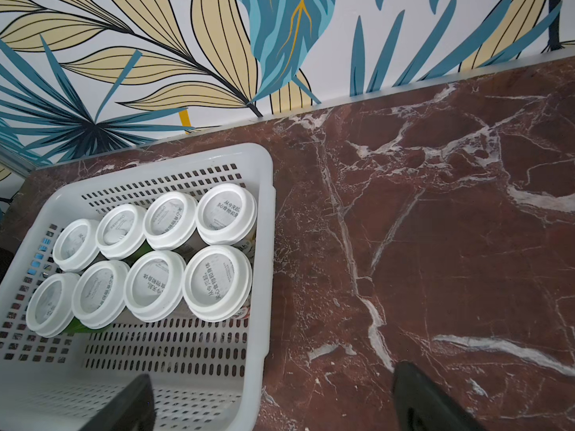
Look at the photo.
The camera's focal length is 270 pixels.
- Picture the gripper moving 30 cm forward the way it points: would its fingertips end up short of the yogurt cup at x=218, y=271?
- nope
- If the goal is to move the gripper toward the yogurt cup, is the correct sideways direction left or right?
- left
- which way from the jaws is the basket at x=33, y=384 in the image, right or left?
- left
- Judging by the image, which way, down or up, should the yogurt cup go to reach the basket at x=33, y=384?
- down
